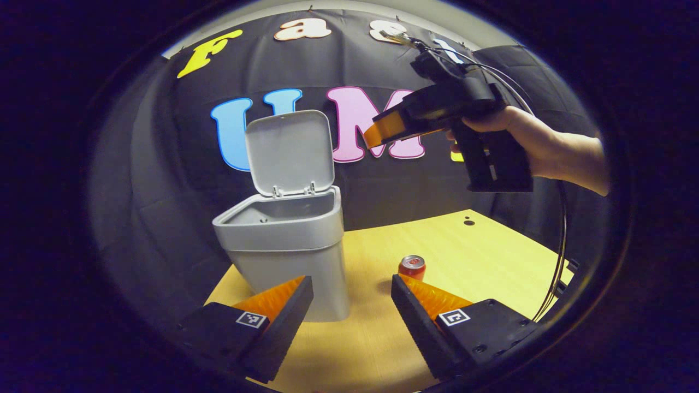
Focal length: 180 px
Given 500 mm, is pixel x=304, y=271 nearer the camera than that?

Yes

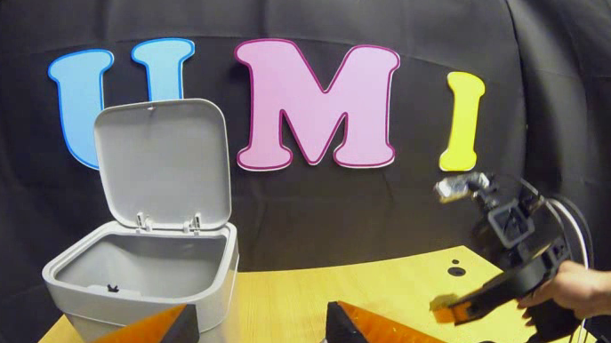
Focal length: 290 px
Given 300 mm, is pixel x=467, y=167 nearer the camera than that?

No

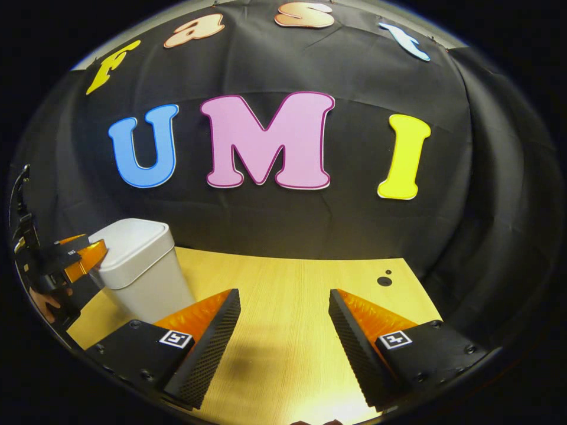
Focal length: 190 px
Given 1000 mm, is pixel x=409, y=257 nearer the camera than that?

Yes

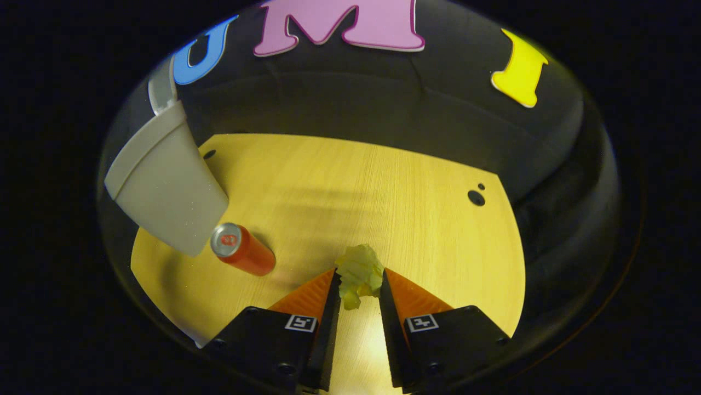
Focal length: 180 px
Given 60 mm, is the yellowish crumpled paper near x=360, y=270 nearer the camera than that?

No

